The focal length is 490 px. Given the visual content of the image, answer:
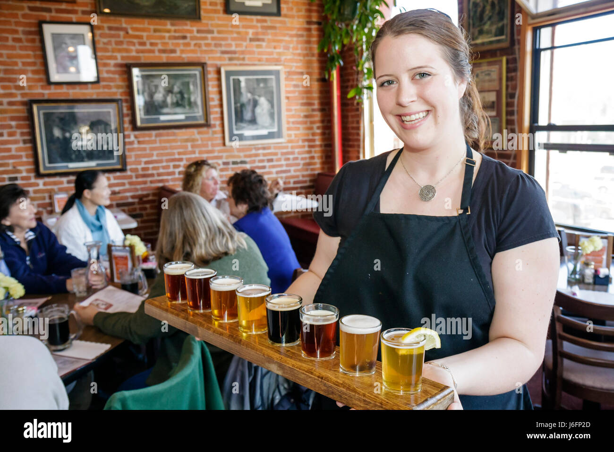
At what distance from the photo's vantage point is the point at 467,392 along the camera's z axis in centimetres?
101

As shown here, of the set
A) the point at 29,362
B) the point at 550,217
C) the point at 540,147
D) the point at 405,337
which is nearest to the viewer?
the point at 405,337

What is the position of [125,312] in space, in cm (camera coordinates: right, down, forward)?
(-84, 40, 225)

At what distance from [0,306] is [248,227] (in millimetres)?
1549

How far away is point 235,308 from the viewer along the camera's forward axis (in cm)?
126

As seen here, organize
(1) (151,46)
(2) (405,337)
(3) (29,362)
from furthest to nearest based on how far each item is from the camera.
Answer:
1. (1) (151,46)
2. (3) (29,362)
3. (2) (405,337)

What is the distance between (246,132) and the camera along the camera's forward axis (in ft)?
19.7

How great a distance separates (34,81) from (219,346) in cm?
485

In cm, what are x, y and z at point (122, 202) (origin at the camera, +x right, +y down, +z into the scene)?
(-206, -26, 546)

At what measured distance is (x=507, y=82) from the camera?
173 inches

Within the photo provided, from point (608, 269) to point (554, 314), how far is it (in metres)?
0.69

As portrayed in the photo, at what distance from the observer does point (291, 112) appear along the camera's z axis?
6.33 m

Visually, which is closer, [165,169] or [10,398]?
[10,398]

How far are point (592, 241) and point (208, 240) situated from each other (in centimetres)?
224

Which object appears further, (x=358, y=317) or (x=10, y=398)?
(x=10, y=398)

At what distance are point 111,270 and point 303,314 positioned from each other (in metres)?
2.20

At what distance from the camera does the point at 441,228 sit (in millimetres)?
1210

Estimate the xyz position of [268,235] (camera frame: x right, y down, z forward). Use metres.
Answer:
(-0.27, 0.06, 3.33)

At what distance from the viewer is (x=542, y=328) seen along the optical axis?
108 centimetres

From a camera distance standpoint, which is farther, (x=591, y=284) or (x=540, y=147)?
(x=540, y=147)

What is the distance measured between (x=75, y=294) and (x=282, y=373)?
2.08 meters

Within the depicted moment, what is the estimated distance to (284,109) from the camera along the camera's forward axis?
623 cm

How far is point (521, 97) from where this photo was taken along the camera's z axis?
4.30 metres
